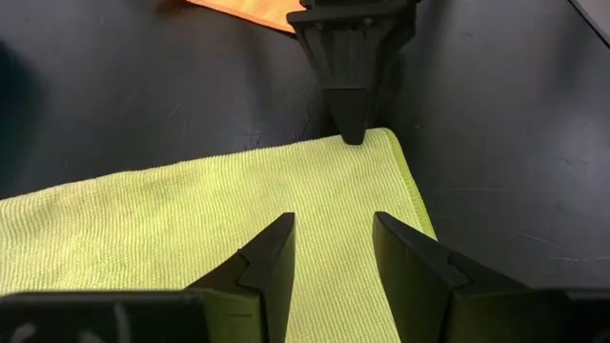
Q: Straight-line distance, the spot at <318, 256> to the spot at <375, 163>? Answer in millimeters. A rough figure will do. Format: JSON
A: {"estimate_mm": 70}
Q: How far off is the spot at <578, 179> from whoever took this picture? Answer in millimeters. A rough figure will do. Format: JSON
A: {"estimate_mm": 188}
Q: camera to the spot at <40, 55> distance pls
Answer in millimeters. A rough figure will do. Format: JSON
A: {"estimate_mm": 253}
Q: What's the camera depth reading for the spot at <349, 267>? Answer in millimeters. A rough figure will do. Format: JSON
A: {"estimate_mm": 163}
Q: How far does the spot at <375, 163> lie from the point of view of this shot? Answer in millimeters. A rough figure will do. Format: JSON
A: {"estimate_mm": 196}
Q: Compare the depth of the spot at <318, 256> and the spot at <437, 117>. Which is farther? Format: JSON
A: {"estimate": "spot at <437, 117>"}
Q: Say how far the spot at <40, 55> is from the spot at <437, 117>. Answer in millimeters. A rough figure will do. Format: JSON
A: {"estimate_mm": 321}
